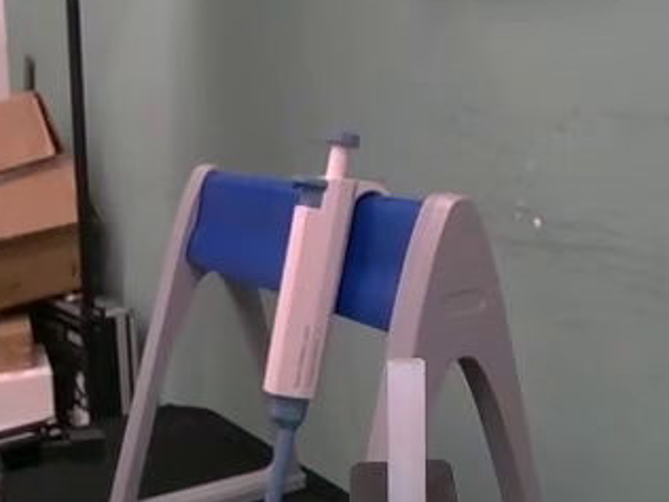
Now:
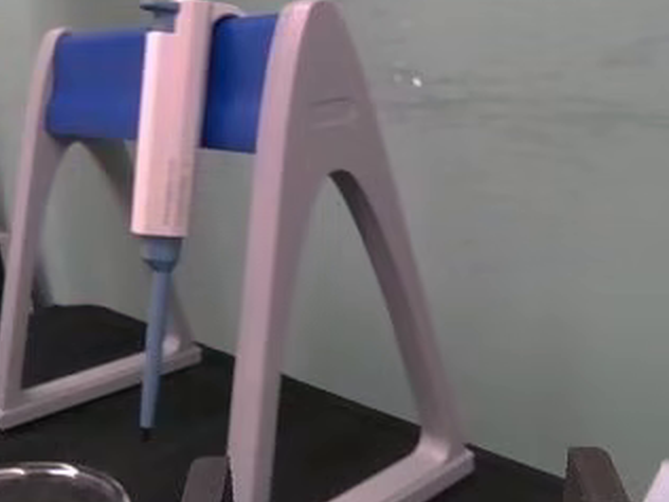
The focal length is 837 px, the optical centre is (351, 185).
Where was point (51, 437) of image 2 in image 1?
out of view
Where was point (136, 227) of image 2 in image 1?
[268, 387]
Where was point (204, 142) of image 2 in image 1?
[337, 309]
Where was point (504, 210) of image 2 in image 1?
[618, 362]
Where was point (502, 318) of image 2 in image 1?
[608, 471]
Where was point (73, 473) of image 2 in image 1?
out of view
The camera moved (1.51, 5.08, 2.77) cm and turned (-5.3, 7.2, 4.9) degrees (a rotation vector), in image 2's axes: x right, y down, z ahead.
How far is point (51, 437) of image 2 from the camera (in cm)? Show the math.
In image 1: out of view, so can't triangulate
Depth ≈ 56.9 cm
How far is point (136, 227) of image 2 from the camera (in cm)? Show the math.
In image 1: (268, 387)
Lens distortion: small
Without the rotation = (268, 387) rotated by (5.3, -7.2, -4.9) degrees = (177, 320)
Shift in y = 320 − 227 = 93 px
Pixels from centre = 320 − 185 = 135 px
Depth = (focal length × move down − pixels from centre × move ahead) ÷ shift = (837 × 5.08 − 135 × 2.77) ÷ 93 = (4251.96 − 373.95) ÷ 93 = 3878.01 ÷ 93 = 41.7 cm
